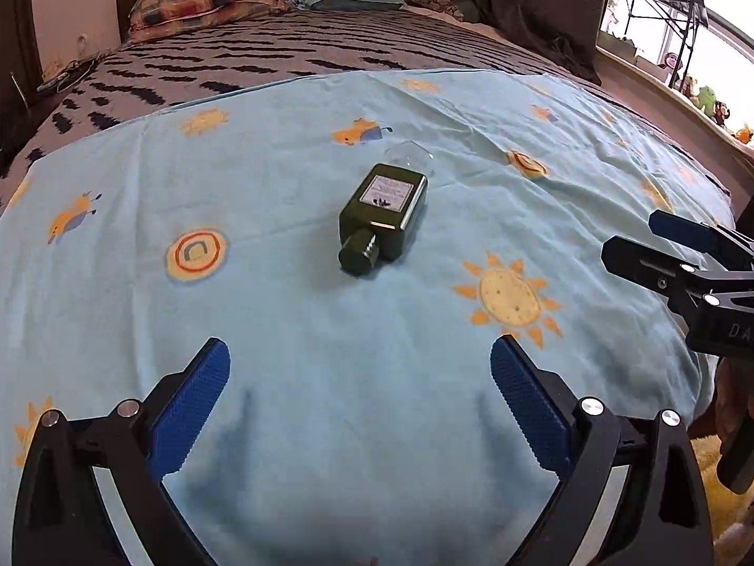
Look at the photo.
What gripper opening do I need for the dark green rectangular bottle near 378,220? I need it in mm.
39 mm
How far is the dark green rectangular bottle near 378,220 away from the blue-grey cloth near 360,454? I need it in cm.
11.9 cm
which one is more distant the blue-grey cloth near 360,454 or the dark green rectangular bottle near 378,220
the dark green rectangular bottle
